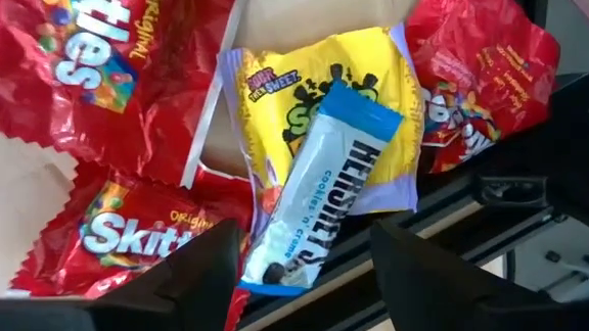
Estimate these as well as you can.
To help a person at the camera spot the red candy packet at (486, 56), should I tell them it's left or right of the yellow packet at (277, 84)?
right
If you reflected this image in a mirror held along its bottom edge, would the reflection show the yellow packet at (277, 84) to the right or left of the red candy packet at (486, 56)?
left
